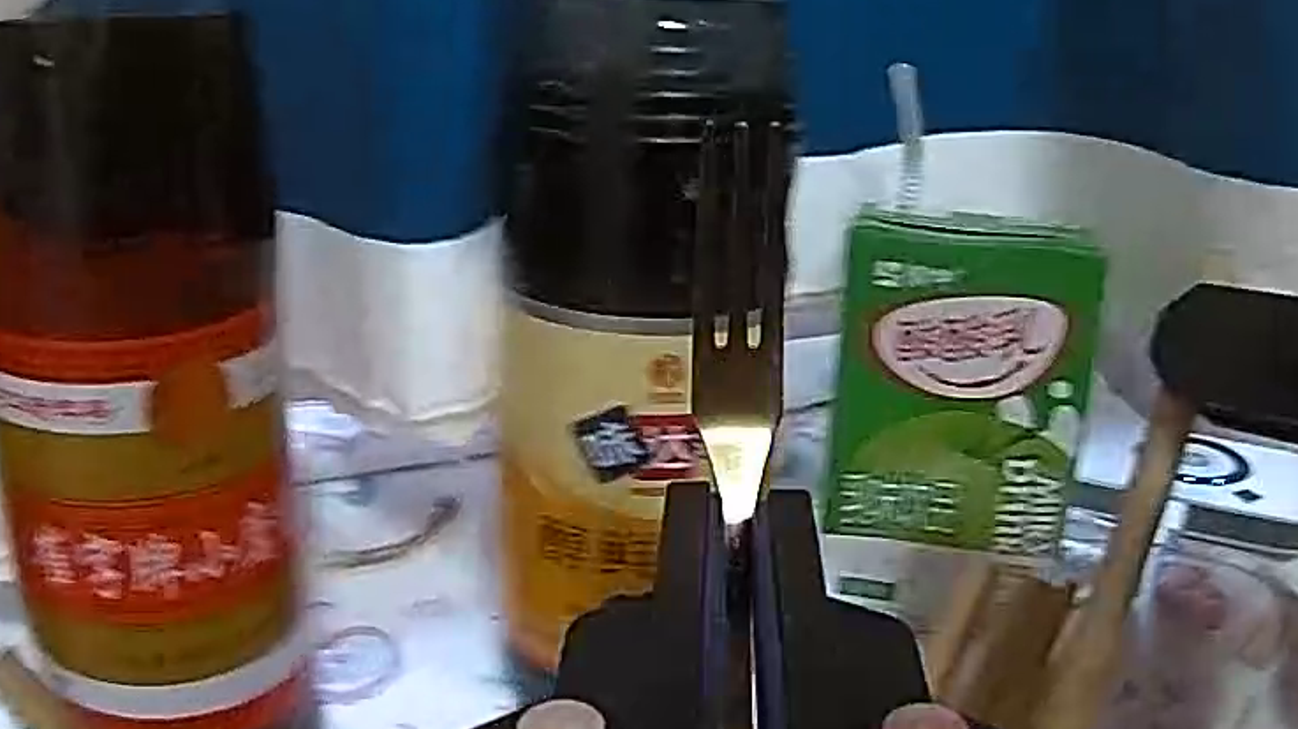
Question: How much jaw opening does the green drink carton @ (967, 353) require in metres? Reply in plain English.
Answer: About 0.062 meters, judging by the image.

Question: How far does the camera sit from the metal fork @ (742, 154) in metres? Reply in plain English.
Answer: About 0.194 meters.

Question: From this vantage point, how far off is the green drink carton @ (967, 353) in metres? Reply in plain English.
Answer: I'd say 0.256 meters.

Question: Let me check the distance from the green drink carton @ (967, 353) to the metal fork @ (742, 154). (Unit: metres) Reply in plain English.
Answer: roughly 0.094 meters

